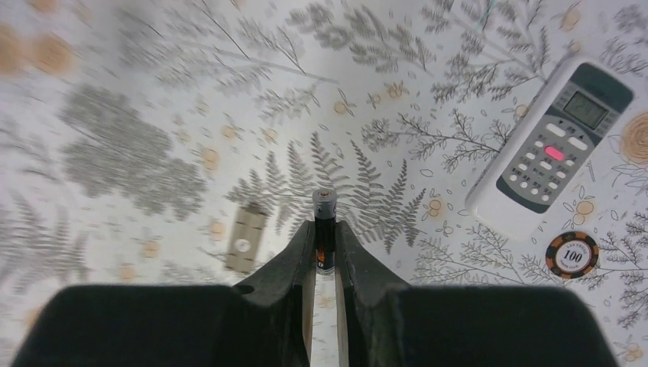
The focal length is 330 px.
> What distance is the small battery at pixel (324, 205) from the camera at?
Close to 0.14 m.
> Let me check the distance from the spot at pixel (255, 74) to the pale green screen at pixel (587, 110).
My estimate is 0.24 m.
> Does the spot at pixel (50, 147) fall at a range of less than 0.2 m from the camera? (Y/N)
N.
